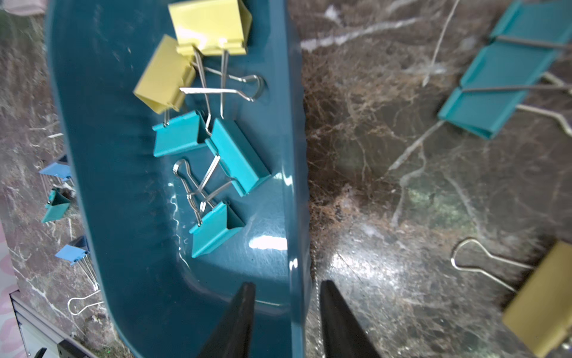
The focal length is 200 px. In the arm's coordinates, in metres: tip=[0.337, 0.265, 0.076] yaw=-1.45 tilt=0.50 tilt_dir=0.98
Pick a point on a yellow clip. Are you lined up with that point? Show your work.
Yellow clip: at (169, 72)
Where the gripper would land: (316, 239)
Error right in the picture ≈ -0.096 m
Error up in the picture ≈ 0.112 m
Picture right, in the arm's axes = (cos(yaw), sin(yaw)) = (cos(-1.45), sin(-1.45)) = (0.121, -0.993)
Picture up, in the arm's axes = (-sin(yaw), cos(yaw)) = (0.993, 0.121)
Move = error right × picture right + error up × picture up = -0.096 × (0.121, -0.993) + 0.112 × (0.993, 0.121) = (0.100, 0.109) m
Goal = tip + move = (0.337, 0.265) + (0.100, 0.109) = (0.437, 0.374) m
Length of the move = √(0.100² + 0.109²) = 0.148 m
Lined up (within 0.02 m)? 0.148 ≥ 0.02, so no
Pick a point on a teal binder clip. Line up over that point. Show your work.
Teal binder clip: at (58, 204)
Where the gripper would land: (316, 239)
Error right in the picture ≈ -0.359 m
Error up in the picture ≈ -0.008 m (measured parallel to the ground, though from here the point appears above the landing spot)
Picture right, in the arm's axes = (cos(yaw), sin(yaw)) = (cos(-1.45), sin(-1.45)) = (0.121, -0.993)
Picture up, in the arm's axes = (-sin(yaw), cos(yaw)) = (0.993, 0.121)
Move = error right × picture right + error up × picture up = -0.359 × (0.121, -0.993) + (-0.008) × (0.993, 0.121) = (-0.051, 0.356) m
Goal = tip + move = (0.337, 0.265) + (-0.051, 0.356) = (0.286, 0.621) m
Length of the move = √((-0.051)² + 0.356²) = 0.360 m
Lined up to begin with (within 0.02 m)? 0.360 ≥ 0.02, so no
